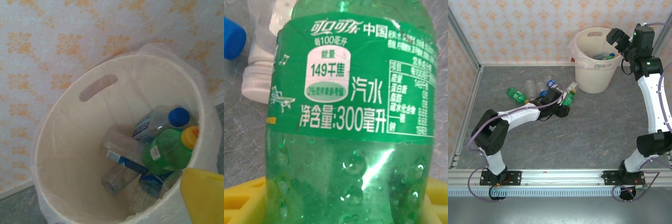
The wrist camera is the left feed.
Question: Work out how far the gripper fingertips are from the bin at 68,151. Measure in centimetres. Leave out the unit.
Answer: 30.1

